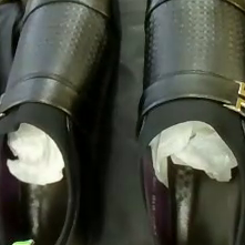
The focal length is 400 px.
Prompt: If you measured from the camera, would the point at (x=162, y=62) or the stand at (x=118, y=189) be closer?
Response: the point at (x=162, y=62)

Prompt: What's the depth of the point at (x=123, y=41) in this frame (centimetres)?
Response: 33.9cm

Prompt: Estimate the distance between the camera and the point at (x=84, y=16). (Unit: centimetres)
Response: 30.4cm

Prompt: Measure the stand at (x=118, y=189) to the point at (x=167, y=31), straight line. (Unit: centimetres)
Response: 14.8cm

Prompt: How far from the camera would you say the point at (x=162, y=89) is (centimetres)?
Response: 23.7cm

